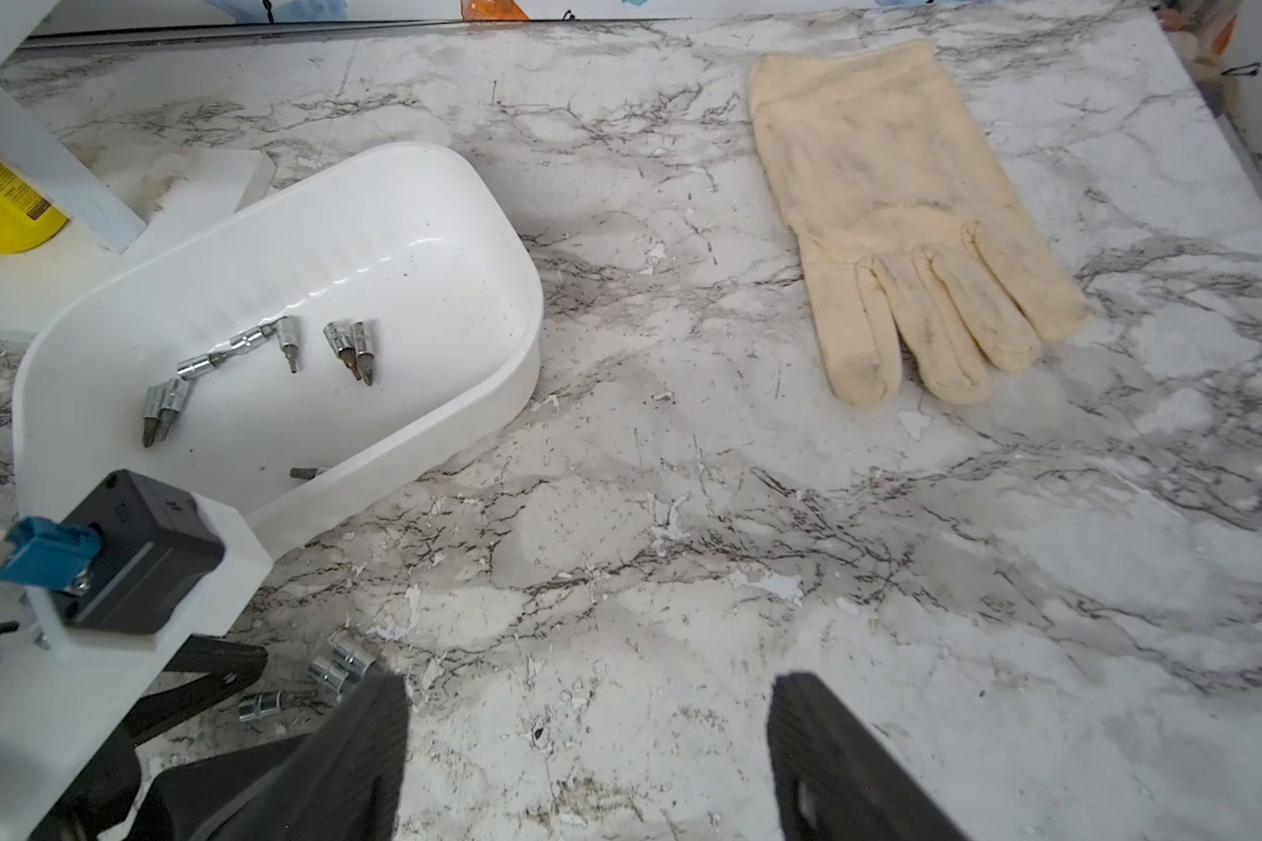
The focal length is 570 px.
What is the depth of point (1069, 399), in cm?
28.7
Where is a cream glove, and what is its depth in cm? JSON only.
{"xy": [922, 249], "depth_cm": 32.1}
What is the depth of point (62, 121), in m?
0.460
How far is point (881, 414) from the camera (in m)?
0.295
